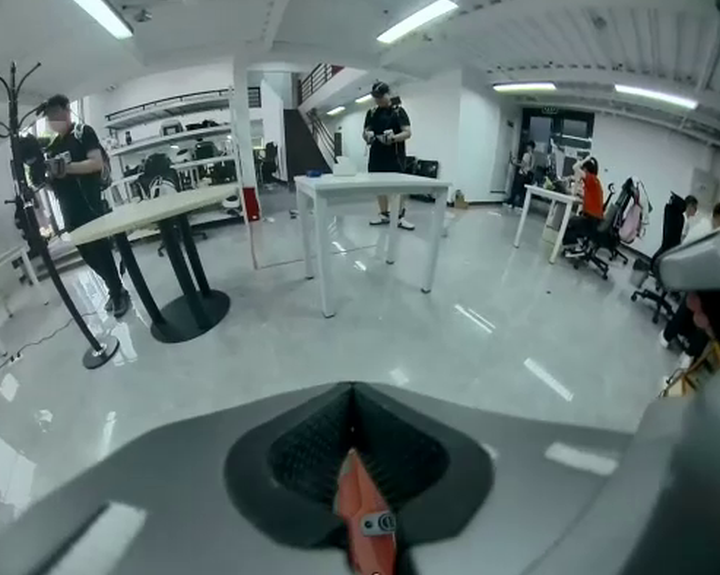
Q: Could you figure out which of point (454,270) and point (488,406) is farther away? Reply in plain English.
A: In this photo, of point (454,270) and point (488,406), the more distant one is point (454,270).
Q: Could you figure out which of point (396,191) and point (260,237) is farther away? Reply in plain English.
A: In this photo, of point (396,191) and point (260,237), the more distant one is point (260,237).
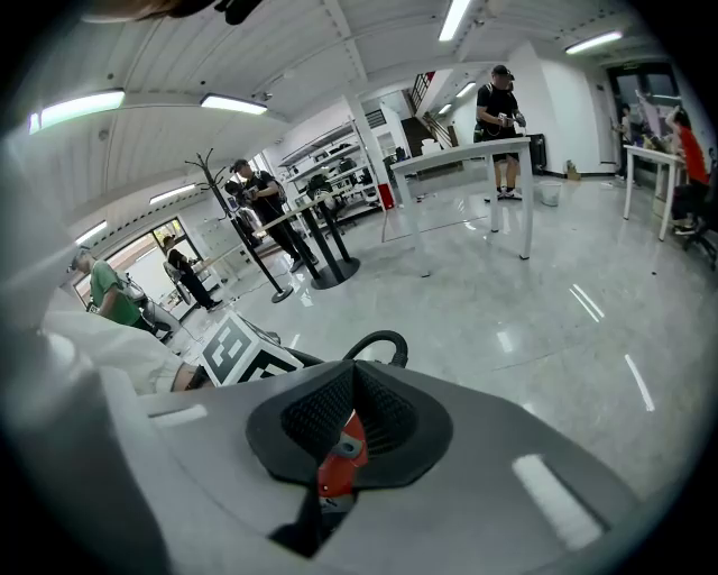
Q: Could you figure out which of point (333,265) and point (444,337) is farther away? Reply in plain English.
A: In this photo, of point (333,265) and point (444,337), the more distant one is point (333,265).
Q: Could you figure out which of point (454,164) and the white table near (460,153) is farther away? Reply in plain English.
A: In this photo, of point (454,164) and the white table near (460,153), the more distant one is point (454,164).
